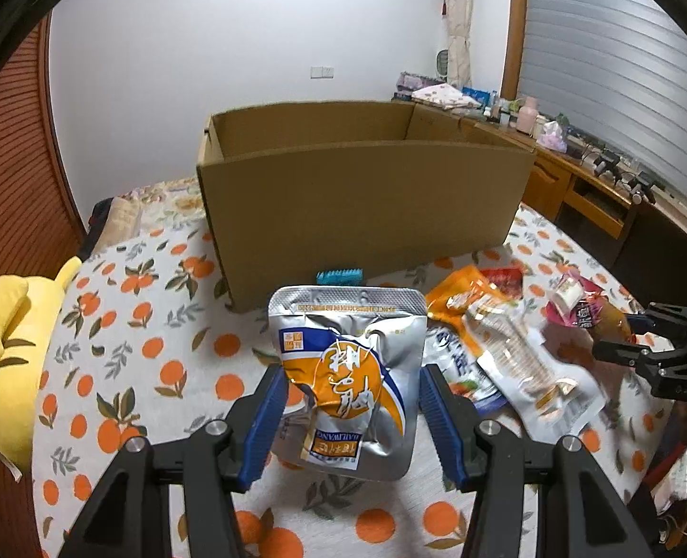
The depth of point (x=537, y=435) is 0.135 meters.
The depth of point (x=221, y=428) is 0.071 meters.
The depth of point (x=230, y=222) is 0.168 meters.
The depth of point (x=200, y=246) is 0.292 meters.
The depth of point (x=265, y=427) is 0.082 meters.
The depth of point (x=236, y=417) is 0.079 meters.
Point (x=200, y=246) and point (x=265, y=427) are 0.261 meters apart.
